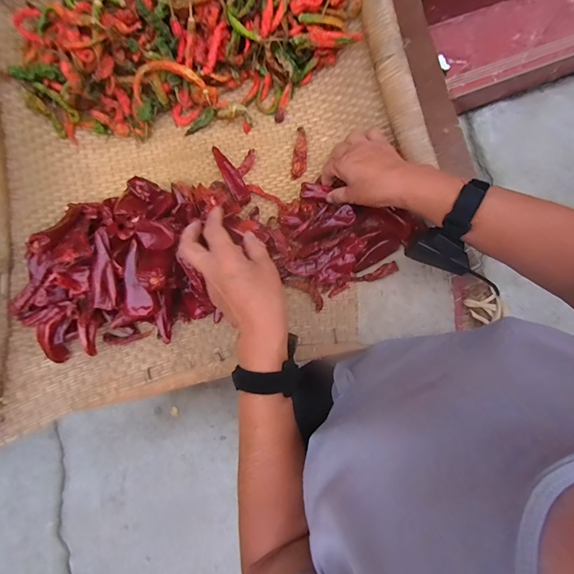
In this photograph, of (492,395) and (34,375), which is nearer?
(492,395)

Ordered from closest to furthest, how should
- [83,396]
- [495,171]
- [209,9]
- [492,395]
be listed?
[492,395]
[83,396]
[209,9]
[495,171]

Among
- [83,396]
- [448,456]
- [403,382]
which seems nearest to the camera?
[448,456]

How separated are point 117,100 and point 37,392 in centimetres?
41.3

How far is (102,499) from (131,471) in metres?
0.105

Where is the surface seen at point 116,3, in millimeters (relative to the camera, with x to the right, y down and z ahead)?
(-237, -393, 475)

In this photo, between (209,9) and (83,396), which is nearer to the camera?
(83,396)

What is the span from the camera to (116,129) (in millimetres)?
519

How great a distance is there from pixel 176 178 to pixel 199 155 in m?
0.051

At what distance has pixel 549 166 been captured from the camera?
4.632ft

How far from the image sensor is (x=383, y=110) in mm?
487

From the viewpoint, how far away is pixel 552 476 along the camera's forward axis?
155 mm

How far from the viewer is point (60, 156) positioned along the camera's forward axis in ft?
1.666

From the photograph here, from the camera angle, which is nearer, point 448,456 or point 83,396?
point 448,456

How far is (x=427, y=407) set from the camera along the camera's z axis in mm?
239

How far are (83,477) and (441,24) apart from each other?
1.984 m

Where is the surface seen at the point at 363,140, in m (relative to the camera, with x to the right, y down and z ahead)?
(0.101, -0.194, 0.456)

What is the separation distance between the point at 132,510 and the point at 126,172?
1.077 meters

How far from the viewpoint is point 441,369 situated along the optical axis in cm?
27.3

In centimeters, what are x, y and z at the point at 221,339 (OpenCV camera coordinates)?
(-8.7, 6.9, 45.6)

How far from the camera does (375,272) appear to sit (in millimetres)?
470

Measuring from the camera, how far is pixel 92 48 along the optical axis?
45.6 centimetres

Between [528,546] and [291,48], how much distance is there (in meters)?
0.597
